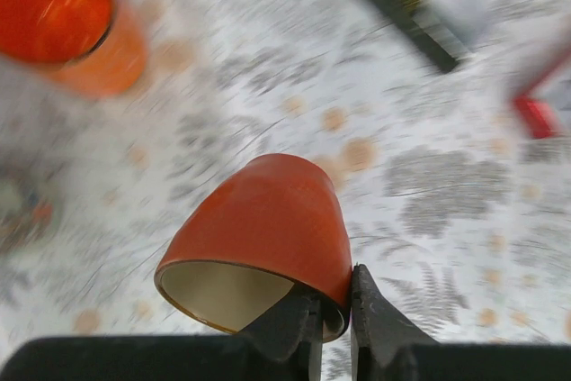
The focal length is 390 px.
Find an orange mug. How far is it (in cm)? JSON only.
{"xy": [74, 38], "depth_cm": 25.1}
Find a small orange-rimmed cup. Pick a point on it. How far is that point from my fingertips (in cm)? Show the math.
Where the fingertips would meet: at (336, 269), depth ≈ 14.9 cm
Small orange-rimmed cup: at (259, 242), depth ≈ 11.2 cm
Ahead = object depth − fingertip depth = 11.2 − 14.9 = -3.7 cm
Right of the fingertips ≈ -2.2 cm
Down from the fingertips ≈ -1.2 cm
Distance = √(ahead² + right² + down²) = √((-3.7)² + (-2.2)² + (-1.2)²) = 4.5 cm
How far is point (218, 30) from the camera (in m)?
0.326
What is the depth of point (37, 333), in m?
0.320
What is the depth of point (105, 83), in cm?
28.5
